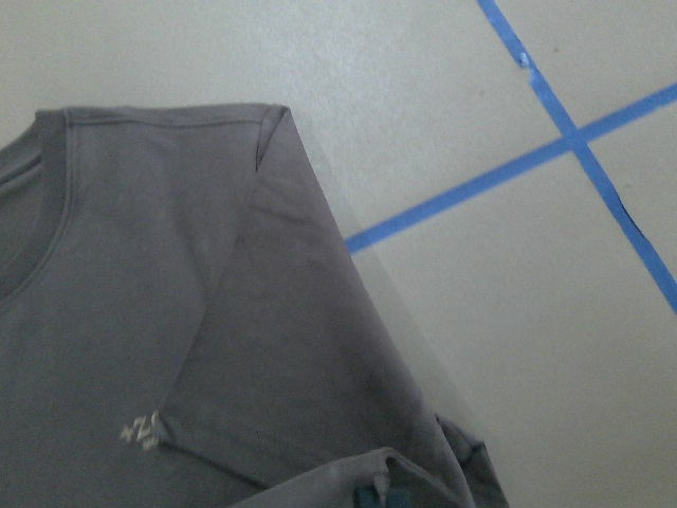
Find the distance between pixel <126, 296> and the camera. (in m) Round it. ~0.28 m.
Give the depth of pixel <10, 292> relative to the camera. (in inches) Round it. ~11 in.
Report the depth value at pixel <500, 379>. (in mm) ~257 mm.
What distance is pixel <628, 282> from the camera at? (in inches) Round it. ~10 in.
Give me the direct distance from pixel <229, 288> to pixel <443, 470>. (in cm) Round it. ~15 cm.
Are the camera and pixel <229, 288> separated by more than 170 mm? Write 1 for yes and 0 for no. 1
